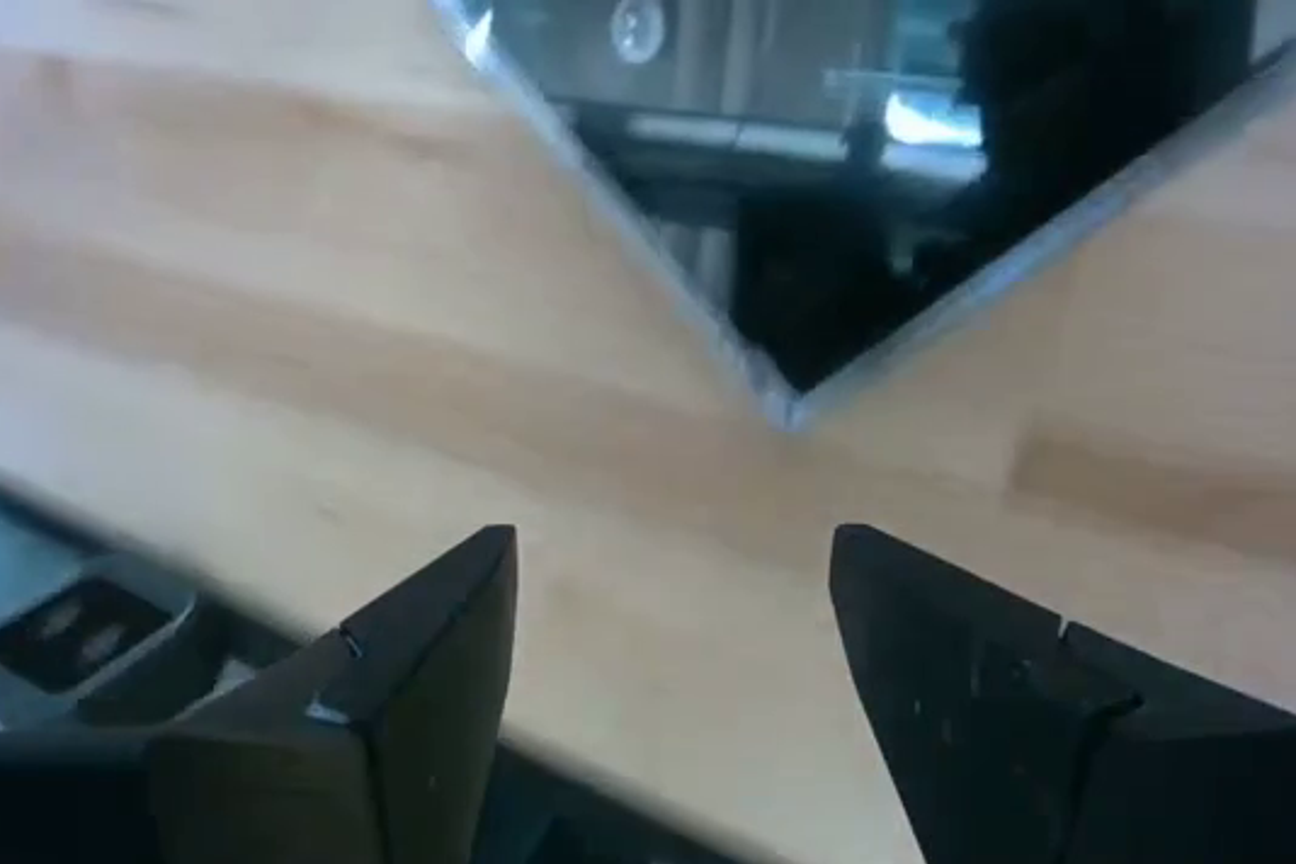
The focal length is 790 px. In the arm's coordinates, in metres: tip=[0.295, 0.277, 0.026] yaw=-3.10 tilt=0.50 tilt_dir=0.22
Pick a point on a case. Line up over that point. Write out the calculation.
Case: pixel (877, 134)
Going straight down, the gripper lands at: (782, 460)
Error right in the image ≈ 0.009 m
Error up in the image ≈ 0.055 m
Image right, in the arm's axes = (cos(yaw), sin(yaw)) = (cos(-3.10), sin(-3.10)) = (-0.999, -0.042)
Image up, in the arm's axes = (-sin(yaw), cos(yaw)) = (0.042, -0.999)
Move = error right × image right + error up × image up = 0.009 × (-0.999, -0.042) + 0.055 × (0.042, -0.999) = (-0.007, -0.055) m
Target = tip + move = (0.295, 0.277) + (-0.007, -0.055) = (0.288, 0.222) m
Length of the move = √((-0.007)² + (-0.055)²) = 0.055 m
Lined up already (within 0.02 m)? 0.055 ≥ 0.02, so no
